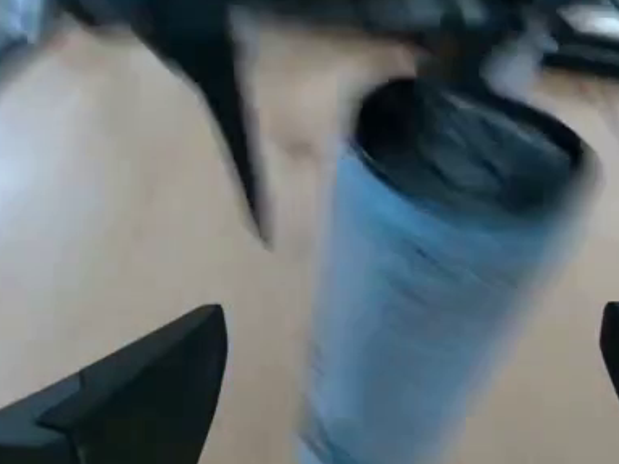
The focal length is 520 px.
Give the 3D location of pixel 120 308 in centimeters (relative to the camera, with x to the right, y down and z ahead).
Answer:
(-8.9, 3.7, 25.8)

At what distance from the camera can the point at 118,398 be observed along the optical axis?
7.1cm

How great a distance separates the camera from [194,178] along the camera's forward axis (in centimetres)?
33.3

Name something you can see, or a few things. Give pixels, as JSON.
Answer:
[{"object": "can", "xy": [436, 276]}]

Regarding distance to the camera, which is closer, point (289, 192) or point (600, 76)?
point (289, 192)

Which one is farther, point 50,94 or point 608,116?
point 608,116

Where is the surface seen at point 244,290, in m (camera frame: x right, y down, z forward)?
(-0.032, 0.030, 0.271)

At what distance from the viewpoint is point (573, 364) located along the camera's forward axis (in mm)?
251

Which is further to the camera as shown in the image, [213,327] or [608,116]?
[608,116]

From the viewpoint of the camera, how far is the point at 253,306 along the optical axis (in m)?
0.26

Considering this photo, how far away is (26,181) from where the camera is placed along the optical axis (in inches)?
12.50

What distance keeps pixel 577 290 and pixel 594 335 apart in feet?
0.10

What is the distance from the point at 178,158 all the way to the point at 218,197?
4.6cm

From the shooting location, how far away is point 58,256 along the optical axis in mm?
278

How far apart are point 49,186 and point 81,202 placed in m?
0.03

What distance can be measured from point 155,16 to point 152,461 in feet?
0.42

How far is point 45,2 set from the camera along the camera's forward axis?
45.0cm

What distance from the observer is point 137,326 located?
251 millimetres
